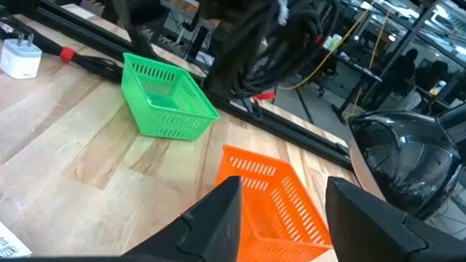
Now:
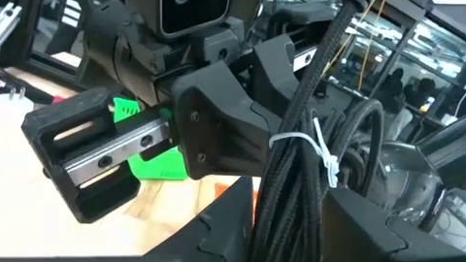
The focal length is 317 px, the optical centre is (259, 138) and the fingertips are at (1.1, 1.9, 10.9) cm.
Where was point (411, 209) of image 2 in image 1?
[422, 183]
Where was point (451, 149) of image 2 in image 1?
out of view
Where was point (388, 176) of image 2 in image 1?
[403, 147]
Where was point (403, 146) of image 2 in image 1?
[420, 117]
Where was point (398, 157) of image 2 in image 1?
[415, 129]
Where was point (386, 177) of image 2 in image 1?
[401, 148]
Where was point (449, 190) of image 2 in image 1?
[465, 166]
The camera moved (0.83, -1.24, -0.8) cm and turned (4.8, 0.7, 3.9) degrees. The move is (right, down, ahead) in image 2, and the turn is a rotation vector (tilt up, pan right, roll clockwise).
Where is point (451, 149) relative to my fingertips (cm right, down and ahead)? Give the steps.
Match in image 1: out of view, so can't triangulate
Depth ≈ 29.2 cm
Right of the camera ≈ 17.9 cm
Down from the camera ≈ 1.1 cm
From the fingertips = (right, down, depth) - fingertips = (17.9, 1.1, 29.2) - (1.1, 1.9, 10.9) = (16.8, -0.8, 18.3) cm
Would closing now pinch that exact spot? no
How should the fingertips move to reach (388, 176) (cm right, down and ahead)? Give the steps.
Match in image 1: (403, 147)
Lens distortion: small
Without the rotation = (403, 147) rotated by (-4.8, -0.7, -3.9) degrees = (400, 164)
Disparity in x = 400 - 388 = 12 px
Pixels from centre = 400 - 259 = 141 px
Depth = (focal length * move right - pixels from centre * move ahead) / disparity = (317 * 0.83 - 141 * (-0.8)) / 12 = (263.11 - (-112.8)) / 12 = 375.91 / 12 = 31.3 cm
Right of the camera ≈ 12.9 cm
Down from the camera ≈ 3.7 cm
From the fingertips = (right, down, depth) - fingertips = (12.9, 3.7, 31.3) - (1.1, 1.9, 10.9) = (11.8, 1.8, 20.4) cm
Would closing now pinch that exact spot? no
